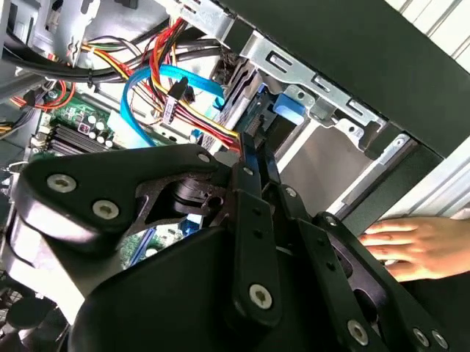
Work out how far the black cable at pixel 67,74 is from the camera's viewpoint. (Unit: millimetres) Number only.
230
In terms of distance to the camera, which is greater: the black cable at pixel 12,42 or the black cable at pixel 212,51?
black cable at pixel 212,51
